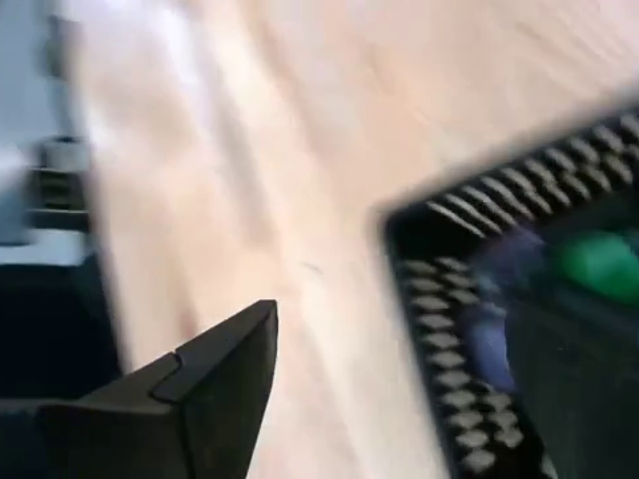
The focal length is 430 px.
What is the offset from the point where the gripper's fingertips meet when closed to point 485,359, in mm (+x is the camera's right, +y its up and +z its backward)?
(41, -23, -40)

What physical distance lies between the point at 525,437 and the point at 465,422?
0.095 ft

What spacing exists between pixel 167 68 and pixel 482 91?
9.98 inches

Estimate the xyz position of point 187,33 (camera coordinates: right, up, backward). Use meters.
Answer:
(-0.098, 0.153, -0.326)

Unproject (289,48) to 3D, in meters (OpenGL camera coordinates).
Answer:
(-0.017, 0.114, -0.258)

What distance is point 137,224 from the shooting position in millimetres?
349

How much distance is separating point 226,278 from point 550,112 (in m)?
0.203

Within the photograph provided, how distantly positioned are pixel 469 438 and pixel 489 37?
6.35 inches

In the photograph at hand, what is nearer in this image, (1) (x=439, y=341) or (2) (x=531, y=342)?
(2) (x=531, y=342)

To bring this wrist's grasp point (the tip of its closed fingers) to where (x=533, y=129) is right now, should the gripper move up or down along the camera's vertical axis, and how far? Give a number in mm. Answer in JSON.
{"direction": "up", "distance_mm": 64}

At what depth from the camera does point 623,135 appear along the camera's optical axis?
116 mm

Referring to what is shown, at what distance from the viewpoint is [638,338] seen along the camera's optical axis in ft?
0.391

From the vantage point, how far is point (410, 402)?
7.69 inches

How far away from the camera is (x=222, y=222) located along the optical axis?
0.935ft

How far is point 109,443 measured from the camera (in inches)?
1.78

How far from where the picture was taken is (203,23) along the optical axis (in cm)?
31.4

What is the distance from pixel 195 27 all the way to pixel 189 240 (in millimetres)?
156

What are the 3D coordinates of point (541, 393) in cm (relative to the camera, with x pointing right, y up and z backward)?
(4.6, -3.2, -8.6)

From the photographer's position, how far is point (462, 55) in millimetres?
190

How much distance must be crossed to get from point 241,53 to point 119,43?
0.170 metres

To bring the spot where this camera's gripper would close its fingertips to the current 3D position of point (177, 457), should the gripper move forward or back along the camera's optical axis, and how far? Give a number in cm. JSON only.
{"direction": "back", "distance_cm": 4.9}

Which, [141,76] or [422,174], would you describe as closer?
[422,174]

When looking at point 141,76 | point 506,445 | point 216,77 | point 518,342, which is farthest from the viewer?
point 141,76

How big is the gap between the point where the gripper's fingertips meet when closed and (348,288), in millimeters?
113

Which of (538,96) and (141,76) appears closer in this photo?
(538,96)

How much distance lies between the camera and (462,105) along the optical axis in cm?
18.9

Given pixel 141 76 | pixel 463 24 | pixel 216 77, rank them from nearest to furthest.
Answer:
pixel 463 24, pixel 216 77, pixel 141 76
